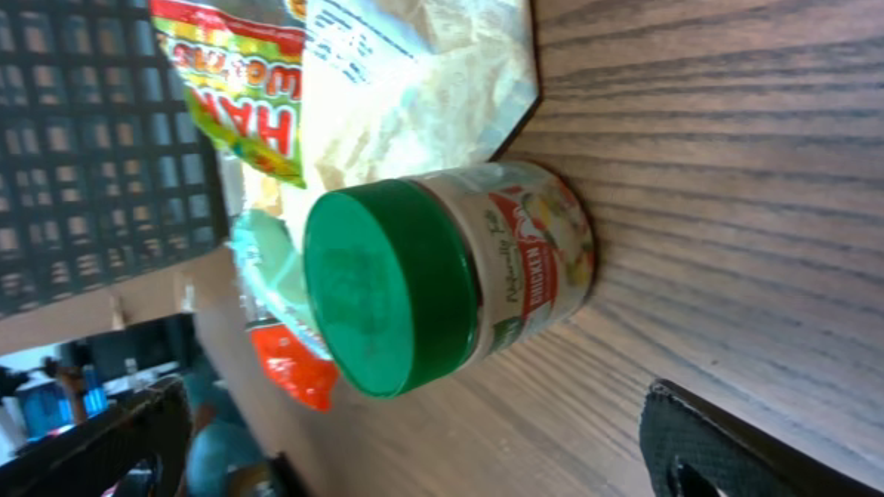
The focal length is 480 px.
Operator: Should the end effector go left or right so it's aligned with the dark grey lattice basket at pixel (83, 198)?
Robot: It's left for the dark grey lattice basket at pixel (83, 198).
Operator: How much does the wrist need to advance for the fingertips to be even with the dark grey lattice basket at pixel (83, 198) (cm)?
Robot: Around 27.1 cm forward.
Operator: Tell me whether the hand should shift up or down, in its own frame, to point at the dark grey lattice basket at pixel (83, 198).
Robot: In gripper coordinates, pointing straight at the dark grey lattice basket at pixel (83, 198) requires the gripper to move down.
